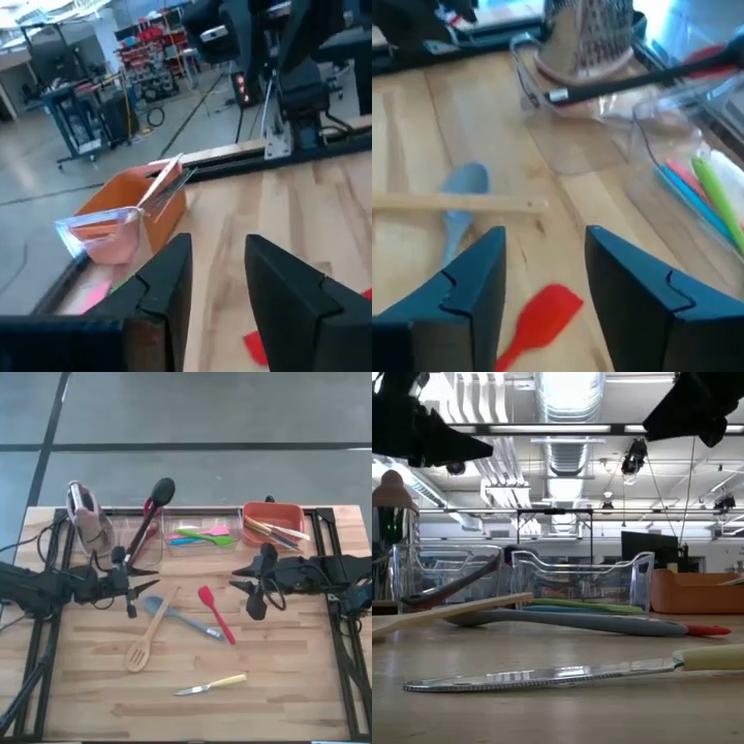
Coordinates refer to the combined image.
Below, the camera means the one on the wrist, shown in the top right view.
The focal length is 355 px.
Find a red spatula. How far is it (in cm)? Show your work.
Position in the image: (537, 323)
Opposite edges: (517, 320), (545, 346)
Size in pixels = √((545 - 517)² + (346 - 320)²) = 38 px
Actual size ≈ 3.3 cm
Depth = focal length · actual size / size in pixels = 355 · 3.3 / 38 = 30.8 cm
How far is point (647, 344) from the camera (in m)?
0.07
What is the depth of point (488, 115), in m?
0.51
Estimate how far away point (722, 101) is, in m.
0.43
